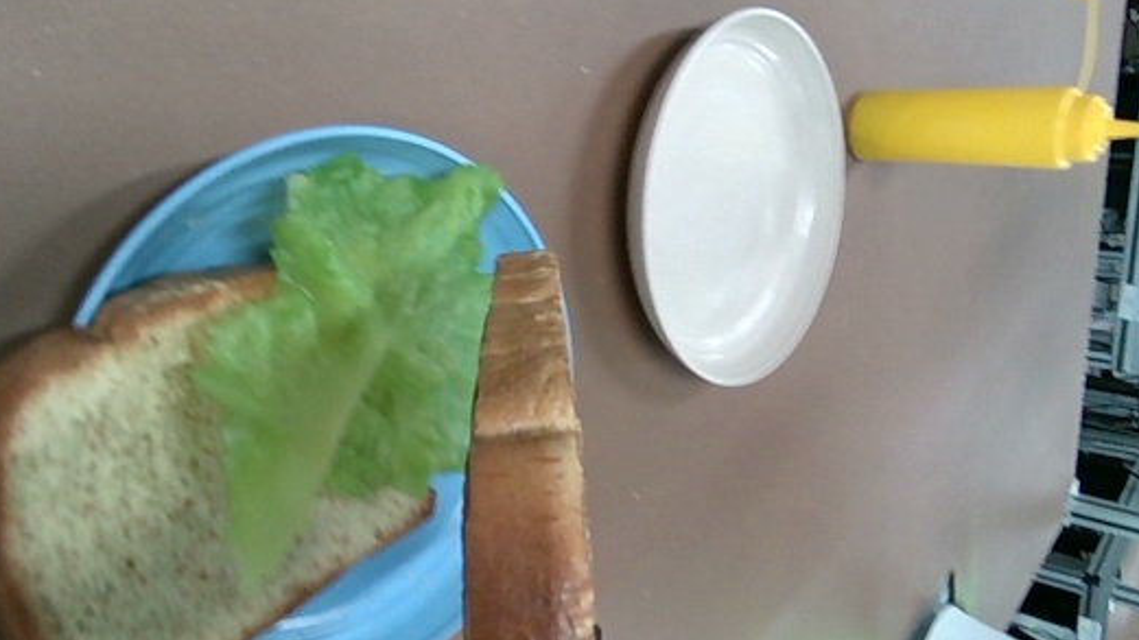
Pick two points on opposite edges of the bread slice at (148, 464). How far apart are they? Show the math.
Actual size ≈ 10.7 cm
Edge pixels: (58, 333), (261, 628)
Size in the image = √((261 - 58)² + (628 - 333)²) = 358 px
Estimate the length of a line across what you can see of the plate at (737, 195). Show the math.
Actual size ≈ 20.0 cm
Edge pixels: (726, 385), (745, 10)
Size in the image = √((745 - 726)² + (385 - 10)²) = 375 px
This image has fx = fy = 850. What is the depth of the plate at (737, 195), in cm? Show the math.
Depth = focal length · actual size / size in the image = 850 · 20.0 / 375 = 45.3 cm
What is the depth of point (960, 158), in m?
0.56
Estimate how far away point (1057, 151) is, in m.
0.51
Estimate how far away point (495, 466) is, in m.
0.13
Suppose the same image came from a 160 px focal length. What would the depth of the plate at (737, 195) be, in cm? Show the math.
Depth = focal length · actual size / size in the image = 160 · 20.0 / 375 = 8.5 cm
